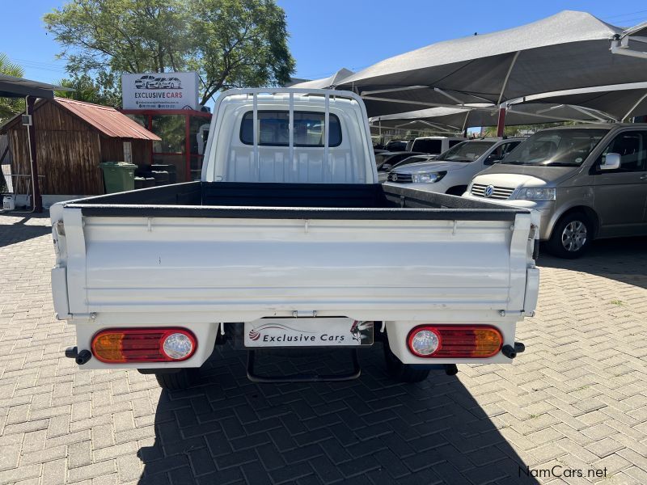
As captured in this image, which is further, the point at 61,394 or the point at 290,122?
the point at 290,122

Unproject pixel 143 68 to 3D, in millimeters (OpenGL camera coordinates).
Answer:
(-10003, 9688, -25594)

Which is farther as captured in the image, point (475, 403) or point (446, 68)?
point (446, 68)

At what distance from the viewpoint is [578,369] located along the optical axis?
3.82 m

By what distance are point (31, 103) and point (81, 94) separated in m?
14.3

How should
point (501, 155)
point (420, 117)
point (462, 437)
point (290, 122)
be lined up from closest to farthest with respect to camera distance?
point (462, 437) < point (290, 122) < point (501, 155) < point (420, 117)

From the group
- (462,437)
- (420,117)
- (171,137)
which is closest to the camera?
(462,437)

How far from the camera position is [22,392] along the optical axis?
3283mm

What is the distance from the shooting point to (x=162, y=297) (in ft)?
7.09

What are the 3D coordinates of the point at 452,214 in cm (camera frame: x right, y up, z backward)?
(62, 13, -222)

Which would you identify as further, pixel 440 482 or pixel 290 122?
pixel 290 122

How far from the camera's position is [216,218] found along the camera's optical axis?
214 centimetres

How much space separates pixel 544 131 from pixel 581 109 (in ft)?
30.0

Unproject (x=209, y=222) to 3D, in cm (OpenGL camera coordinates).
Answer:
(-53, 9, -215)

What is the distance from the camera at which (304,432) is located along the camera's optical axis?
2.90m

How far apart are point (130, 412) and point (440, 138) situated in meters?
16.9

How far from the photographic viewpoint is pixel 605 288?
20.0ft

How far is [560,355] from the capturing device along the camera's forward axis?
4.07 meters

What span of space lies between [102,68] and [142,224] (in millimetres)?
27850

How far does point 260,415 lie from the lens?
3061 millimetres

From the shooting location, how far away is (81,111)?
12445mm

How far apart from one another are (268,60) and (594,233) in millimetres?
21975

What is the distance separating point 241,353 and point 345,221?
2.24 meters
